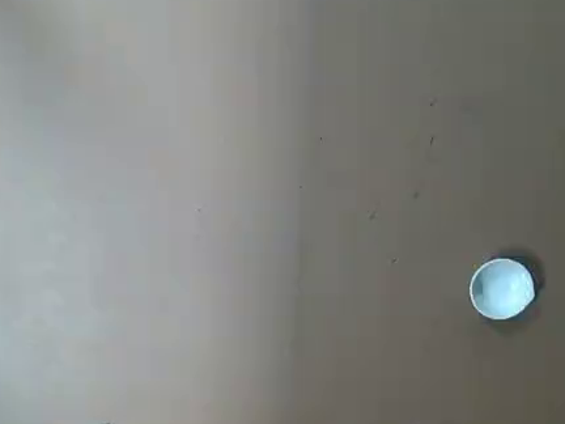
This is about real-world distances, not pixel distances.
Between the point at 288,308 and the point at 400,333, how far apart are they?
131 mm

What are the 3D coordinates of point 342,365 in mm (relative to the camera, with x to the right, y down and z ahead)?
(69, 178, 572)

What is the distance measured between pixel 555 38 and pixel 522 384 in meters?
0.373

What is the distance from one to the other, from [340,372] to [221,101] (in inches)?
13.09

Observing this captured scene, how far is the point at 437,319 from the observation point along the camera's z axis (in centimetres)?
55.7

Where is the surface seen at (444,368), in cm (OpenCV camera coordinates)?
(18.5, 17.9, 56.1)

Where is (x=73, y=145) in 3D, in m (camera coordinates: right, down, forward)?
(-0.234, -0.073, 0.581)

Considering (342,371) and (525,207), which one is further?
(342,371)

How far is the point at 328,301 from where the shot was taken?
0.567m

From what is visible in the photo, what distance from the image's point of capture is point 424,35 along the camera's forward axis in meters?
0.534

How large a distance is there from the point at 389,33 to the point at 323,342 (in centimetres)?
34.2

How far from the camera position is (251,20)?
1.807 feet

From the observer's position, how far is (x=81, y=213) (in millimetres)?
587

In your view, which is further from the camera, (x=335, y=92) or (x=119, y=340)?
(x=119, y=340)

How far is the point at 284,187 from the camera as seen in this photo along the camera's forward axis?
562 millimetres

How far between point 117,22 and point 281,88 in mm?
191

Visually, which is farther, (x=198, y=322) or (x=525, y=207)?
(x=198, y=322)

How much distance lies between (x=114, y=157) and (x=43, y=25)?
0.159 m

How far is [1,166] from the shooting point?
592mm

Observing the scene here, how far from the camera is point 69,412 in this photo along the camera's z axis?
611 millimetres

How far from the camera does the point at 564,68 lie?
52.3 cm
